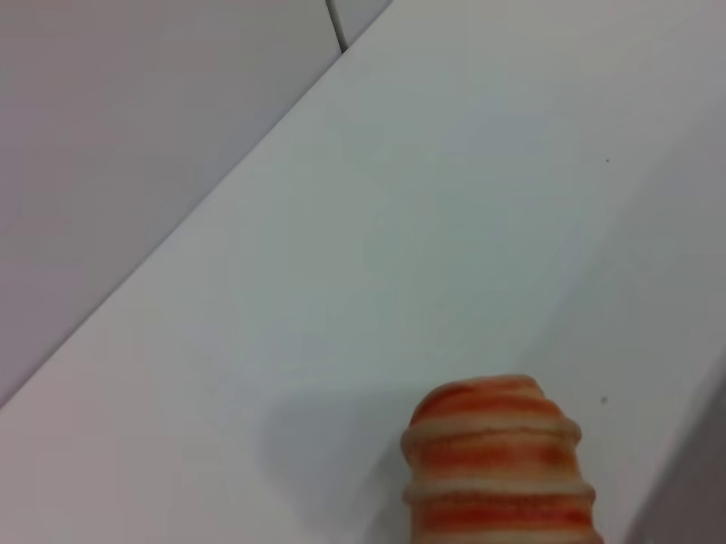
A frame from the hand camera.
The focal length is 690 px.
I want to know how far the white table at (454, 204) is from the camera. Give it in cm. Digits only. It may not be in the frame, in which case answer n/a. 31.8
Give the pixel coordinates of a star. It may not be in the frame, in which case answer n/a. n/a
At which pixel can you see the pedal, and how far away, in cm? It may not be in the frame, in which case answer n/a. n/a
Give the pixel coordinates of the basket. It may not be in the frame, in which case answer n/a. n/a
